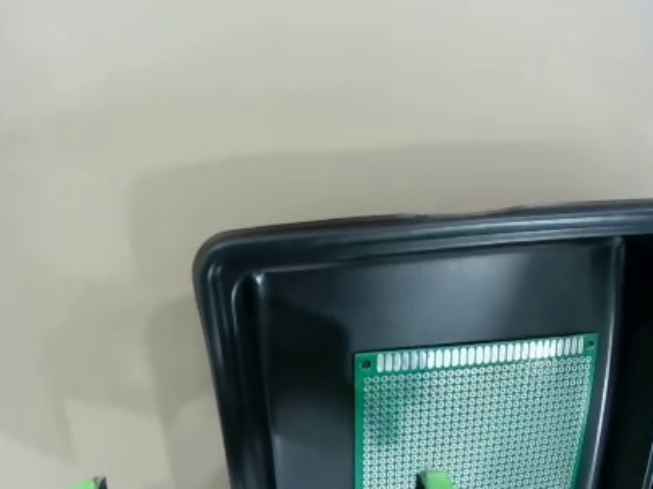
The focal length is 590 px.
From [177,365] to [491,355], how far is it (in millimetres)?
93

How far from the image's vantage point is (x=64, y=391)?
0.156 metres

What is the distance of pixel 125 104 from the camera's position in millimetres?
146

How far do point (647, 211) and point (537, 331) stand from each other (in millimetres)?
53

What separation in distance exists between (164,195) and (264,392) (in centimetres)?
6.2

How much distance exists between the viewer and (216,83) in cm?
14.8

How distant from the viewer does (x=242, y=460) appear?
132 mm

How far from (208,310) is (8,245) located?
6.9cm

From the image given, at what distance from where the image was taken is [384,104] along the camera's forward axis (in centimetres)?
15.5

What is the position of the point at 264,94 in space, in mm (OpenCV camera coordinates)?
(-16, -40, 150)

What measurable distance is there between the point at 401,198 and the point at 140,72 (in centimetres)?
7.8

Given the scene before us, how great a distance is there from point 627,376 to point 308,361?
0.104 metres

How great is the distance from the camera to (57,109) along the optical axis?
0.143m

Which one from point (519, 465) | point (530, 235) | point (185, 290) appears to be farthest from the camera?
point (519, 465)

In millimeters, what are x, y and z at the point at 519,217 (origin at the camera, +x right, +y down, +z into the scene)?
(45, -7, 132)

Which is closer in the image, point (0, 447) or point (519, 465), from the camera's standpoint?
point (0, 447)

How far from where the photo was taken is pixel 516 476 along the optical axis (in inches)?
7.05

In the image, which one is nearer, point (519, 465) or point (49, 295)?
point (49, 295)

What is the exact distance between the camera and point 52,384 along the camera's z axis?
15.6cm

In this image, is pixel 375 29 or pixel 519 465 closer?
pixel 375 29

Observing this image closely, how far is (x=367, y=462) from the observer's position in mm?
171

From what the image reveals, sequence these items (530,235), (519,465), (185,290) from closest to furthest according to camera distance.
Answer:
(530,235), (185,290), (519,465)

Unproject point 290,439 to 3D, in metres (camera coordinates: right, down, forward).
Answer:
(-0.010, 0.058, 0.166)
